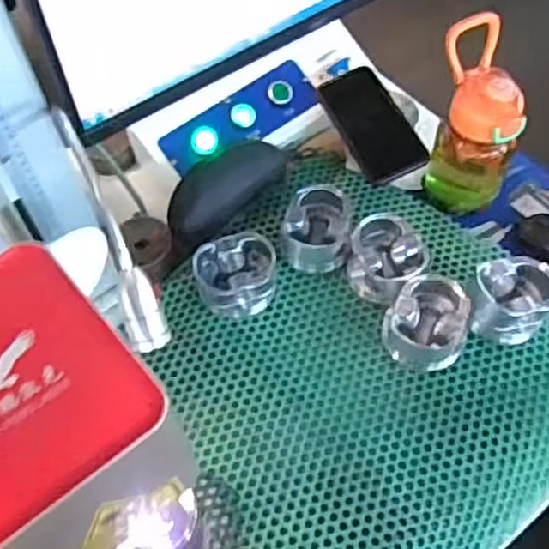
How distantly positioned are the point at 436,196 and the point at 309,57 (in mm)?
249

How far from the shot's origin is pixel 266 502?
0.61 meters

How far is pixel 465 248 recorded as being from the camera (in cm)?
77.1

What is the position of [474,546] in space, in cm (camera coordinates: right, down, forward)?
(19.0, 25.8, 61.7)

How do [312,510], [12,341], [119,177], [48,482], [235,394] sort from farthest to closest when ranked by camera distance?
[119,177]
[235,394]
[312,510]
[12,341]
[48,482]

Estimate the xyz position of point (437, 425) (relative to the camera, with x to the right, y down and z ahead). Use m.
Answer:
(0.162, 0.150, 0.655)

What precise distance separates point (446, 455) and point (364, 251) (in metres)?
0.23

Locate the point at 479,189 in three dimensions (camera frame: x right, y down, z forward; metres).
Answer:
(0.238, -0.098, 0.794)

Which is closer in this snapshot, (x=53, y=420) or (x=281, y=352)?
(x=53, y=420)

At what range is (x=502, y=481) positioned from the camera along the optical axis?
0.64 metres

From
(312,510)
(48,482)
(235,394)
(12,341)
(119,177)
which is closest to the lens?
(48,482)

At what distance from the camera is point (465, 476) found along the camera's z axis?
0.63 m

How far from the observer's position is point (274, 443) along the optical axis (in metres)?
0.64

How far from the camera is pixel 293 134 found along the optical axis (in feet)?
2.78

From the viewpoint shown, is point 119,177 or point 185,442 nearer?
point 185,442

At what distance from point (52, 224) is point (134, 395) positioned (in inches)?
16.07

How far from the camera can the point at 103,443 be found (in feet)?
0.86

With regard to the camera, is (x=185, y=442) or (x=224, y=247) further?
(x=224, y=247)

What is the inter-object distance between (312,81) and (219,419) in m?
0.46

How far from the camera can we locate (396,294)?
2.262 feet

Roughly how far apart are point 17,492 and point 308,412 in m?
0.43

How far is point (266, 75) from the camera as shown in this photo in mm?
870

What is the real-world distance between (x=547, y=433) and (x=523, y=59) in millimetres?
2029
